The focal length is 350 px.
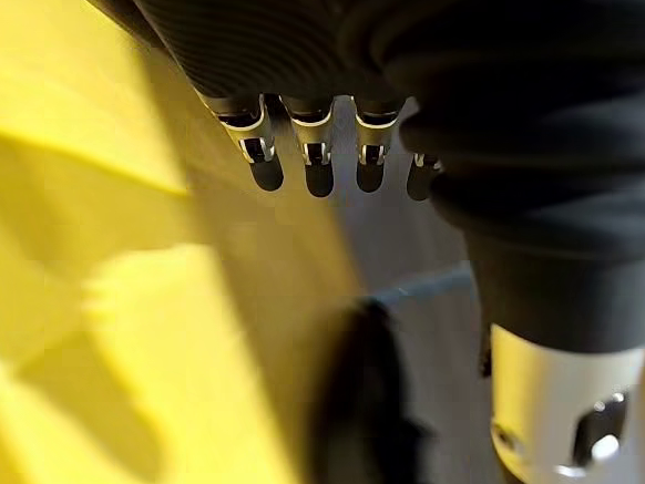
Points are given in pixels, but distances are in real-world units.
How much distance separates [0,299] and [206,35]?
0.097 m

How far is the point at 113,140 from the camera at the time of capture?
0.149 meters

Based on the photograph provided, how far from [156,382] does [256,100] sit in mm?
113

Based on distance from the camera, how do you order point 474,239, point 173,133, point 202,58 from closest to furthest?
point 474,239, point 202,58, point 173,133

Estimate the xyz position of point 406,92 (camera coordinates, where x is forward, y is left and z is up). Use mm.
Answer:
(64, -15, 27)

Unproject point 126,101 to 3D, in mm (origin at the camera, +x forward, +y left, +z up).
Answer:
(158, 84, 61)

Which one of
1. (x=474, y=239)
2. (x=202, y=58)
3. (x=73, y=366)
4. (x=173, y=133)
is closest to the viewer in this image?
(x=474, y=239)

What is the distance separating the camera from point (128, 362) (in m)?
0.130

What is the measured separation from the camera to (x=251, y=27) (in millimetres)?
71

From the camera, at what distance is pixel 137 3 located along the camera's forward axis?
0.073 m

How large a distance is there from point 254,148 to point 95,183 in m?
0.061

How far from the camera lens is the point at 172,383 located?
0.461ft

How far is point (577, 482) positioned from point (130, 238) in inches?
6.24

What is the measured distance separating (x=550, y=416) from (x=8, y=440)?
0.137 m

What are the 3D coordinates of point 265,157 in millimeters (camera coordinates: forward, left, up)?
(155, 25, 36)

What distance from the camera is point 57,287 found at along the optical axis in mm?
118

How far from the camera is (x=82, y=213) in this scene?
5.17 inches

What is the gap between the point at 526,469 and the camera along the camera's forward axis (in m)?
0.066

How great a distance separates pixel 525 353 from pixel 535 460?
2.4 centimetres

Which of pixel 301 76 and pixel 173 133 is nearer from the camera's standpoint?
pixel 301 76

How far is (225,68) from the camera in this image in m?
0.085

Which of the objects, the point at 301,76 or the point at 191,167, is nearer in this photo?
the point at 301,76

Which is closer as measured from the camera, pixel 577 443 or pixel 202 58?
pixel 577 443
